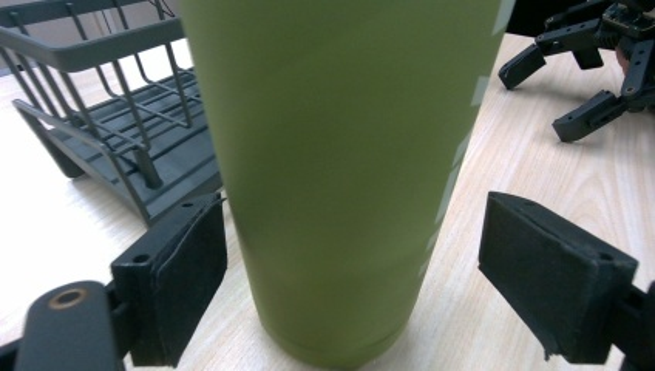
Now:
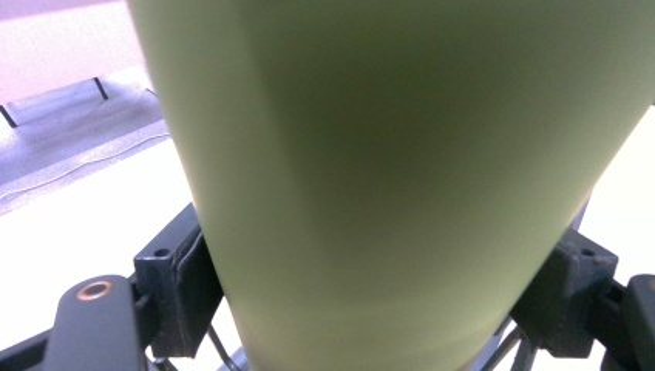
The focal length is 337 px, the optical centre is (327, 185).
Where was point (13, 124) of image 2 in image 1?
out of view
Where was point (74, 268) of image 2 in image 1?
out of view
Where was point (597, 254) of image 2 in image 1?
on the gripper
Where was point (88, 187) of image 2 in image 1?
out of view
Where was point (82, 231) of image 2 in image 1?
out of view
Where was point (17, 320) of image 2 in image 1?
out of view
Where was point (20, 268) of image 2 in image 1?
out of view
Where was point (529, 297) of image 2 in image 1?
on the gripper
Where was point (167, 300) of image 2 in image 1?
on the gripper
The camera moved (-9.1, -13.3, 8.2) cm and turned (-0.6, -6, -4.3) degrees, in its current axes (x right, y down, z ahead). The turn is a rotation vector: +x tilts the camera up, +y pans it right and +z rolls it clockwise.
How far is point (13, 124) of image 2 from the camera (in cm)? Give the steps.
Same point in image 1: out of view, so can't triangulate
Depth by eye: about 166.6 cm
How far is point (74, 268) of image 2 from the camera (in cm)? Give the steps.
Same point in image 1: out of view, so can't triangulate
Depth by eye: about 23.0 cm
